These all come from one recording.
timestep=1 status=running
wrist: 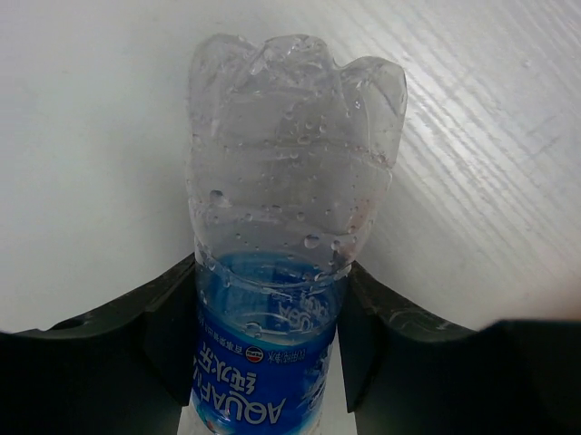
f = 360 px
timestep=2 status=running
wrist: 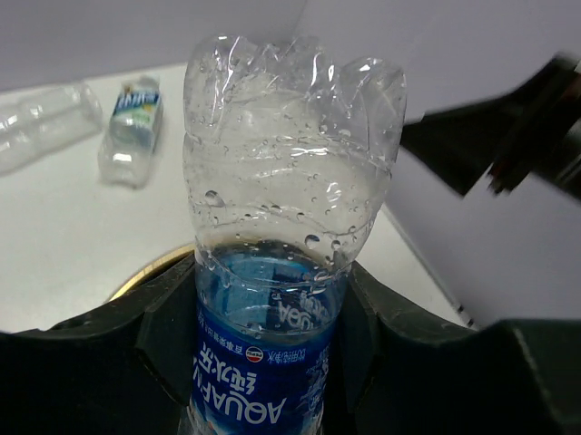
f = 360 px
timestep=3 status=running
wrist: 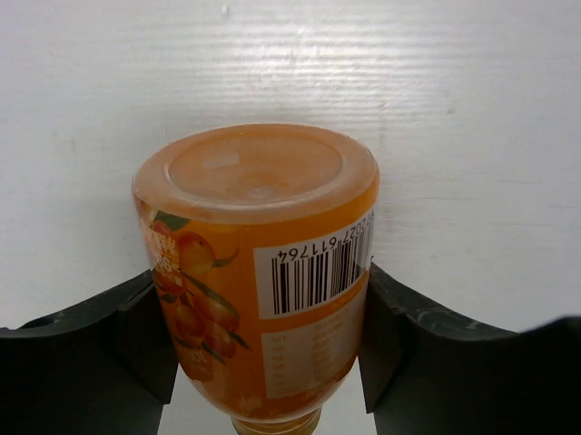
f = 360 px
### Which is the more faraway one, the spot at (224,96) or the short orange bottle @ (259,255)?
That would be the spot at (224,96).

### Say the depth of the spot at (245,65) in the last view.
0.152 meters, roughly.

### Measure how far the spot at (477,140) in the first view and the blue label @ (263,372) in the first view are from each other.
Somewhere around 0.119 meters.

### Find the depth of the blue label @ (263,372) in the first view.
The blue label @ (263,372) in the first view sits about 0.107 meters away.

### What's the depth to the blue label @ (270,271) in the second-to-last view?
Its depth is about 0.108 meters.

